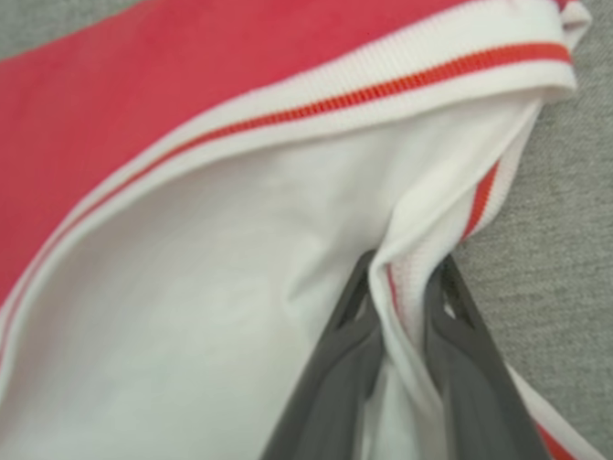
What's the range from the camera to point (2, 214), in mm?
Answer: 123 millimetres or so.
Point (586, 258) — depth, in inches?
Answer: I'd say 3.5 inches.
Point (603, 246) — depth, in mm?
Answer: Maybe 88 millimetres.
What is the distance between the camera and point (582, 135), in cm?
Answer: 9.2 centimetres, roughly.
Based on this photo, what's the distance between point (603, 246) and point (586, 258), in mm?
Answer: The distance is about 5 millimetres.
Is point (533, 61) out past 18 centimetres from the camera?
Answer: no
